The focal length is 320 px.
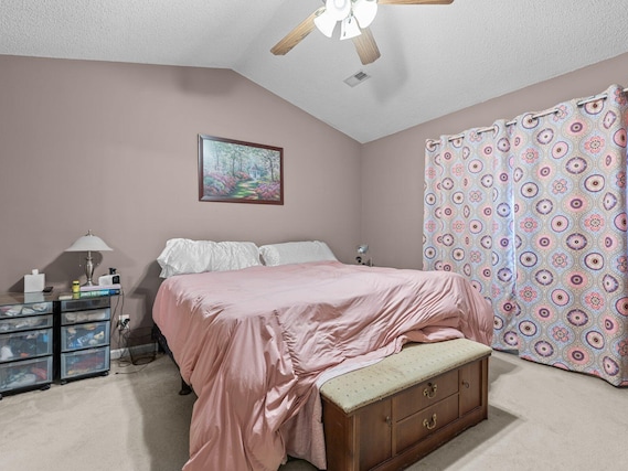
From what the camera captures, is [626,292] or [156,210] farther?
[156,210]

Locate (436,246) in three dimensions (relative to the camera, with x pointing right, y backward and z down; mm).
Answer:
(1338, -3519, 120)

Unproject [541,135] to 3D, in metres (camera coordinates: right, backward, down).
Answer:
(1.91, -2.70, -0.84)

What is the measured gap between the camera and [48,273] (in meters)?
2.63

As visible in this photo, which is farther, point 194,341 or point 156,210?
point 156,210

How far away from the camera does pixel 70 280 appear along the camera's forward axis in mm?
2702

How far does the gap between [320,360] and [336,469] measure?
1.43 ft

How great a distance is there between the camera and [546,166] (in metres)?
2.67

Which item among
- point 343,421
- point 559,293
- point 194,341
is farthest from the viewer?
point 559,293

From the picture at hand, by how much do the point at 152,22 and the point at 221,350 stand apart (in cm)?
247

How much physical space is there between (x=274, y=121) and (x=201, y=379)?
10.1 feet

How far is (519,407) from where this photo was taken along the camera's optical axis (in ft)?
6.56

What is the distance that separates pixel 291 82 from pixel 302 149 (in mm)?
786

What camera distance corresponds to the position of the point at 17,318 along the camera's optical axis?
218 centimetres

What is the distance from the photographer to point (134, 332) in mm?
2962

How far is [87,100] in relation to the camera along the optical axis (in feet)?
9.11

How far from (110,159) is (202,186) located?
809 mm

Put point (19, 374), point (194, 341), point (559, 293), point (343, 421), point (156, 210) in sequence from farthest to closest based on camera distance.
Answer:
point (156, 210) > point (559, 293) > point (19, 374) > point (194, 341) > point (343, 421)

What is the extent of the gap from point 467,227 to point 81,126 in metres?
3.67

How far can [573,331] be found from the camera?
2.52m

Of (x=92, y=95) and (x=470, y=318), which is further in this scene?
(x=92, y=95)

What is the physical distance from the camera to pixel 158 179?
307 cm

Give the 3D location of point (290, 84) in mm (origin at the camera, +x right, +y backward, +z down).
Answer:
(-255, -3550, -1663)
